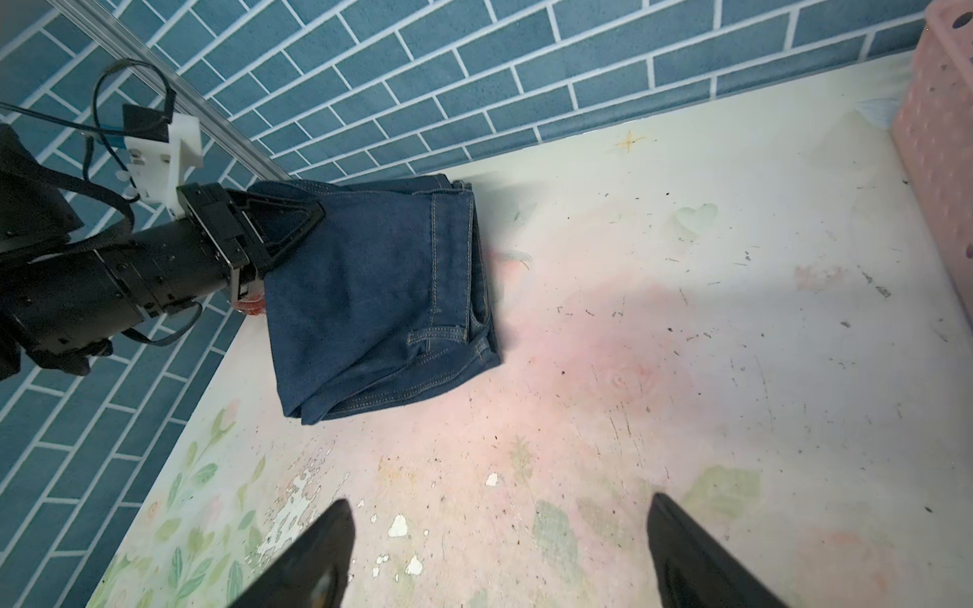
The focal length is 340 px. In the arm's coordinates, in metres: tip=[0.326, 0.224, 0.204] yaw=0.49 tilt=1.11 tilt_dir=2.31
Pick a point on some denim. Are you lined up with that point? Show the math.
Denim: pixel (380, 321)
Where the gripper would land if lowered vertically: (614, 541)
Gap right in the image ≈ -0.175 m
Gap up in the image ≈ 0.171 m
Image right, in the arm's axes = (cos(yaw), sin(yaw)) = (cos(0.49), sin(0.49)) = (0.882, 0.471)
Image up, in the arm's axes = (-sin(yaw), cos(yaw)) = (-0.471, 0.882)
Move = gap right × image right + gap up × image up = -0.175 × (0.882, 0.471) + 0.171 × (-0.471, 0.882) = (-0.235, 0.068) m
Goal = tip + move = (0.326, 0.224) + (-0.235, 0.068) = (0.091, 0.292) m
Distance to move = √((-0.235)² + 0.068²) = 0.245 m
Lined up (within 0.02 m)? 0.245 ≥ 0.02, so no
